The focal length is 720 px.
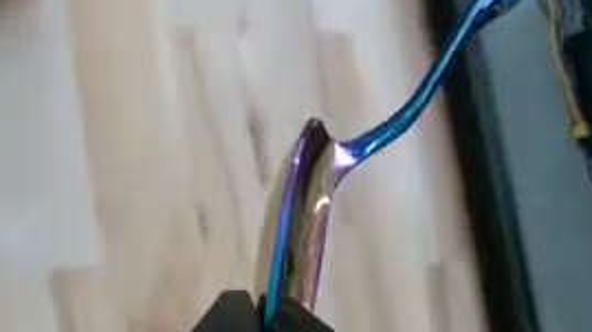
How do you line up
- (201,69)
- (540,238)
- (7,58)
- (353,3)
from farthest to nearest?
(540,238) > (353,3) > (201,69) > (7,58)

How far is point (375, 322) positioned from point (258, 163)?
0.093 m

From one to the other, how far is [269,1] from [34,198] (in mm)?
149

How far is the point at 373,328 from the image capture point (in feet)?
1.069

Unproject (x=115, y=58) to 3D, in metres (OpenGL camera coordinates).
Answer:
(-0.065, 0.039, -0.252)

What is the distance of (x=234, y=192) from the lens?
281 millimetres

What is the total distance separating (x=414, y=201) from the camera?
1.210 feet

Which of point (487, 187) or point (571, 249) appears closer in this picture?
point (487, 187)

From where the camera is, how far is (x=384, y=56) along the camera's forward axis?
37.5 cm

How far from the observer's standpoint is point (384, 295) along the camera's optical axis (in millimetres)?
336

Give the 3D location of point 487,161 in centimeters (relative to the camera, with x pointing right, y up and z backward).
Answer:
(9.9, 0.2, -39.5)

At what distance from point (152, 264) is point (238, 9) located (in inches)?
4.69

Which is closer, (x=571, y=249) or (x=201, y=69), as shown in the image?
(x=201, y=69)

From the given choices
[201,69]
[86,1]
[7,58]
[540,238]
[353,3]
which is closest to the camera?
[7,58]

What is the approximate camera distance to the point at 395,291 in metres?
0.342

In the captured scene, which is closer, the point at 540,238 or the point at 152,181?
the point at 152,181

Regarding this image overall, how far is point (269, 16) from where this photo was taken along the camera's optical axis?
318 mm

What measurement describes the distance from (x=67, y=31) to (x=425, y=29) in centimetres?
22.8

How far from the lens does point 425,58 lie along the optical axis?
1.328 ft

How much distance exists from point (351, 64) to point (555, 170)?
2.308 meters

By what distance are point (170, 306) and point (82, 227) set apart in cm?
4.4

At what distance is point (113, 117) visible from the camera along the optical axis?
0.247 m

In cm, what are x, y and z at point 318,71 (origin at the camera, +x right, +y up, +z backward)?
(0.9, 4.3, -33.5)
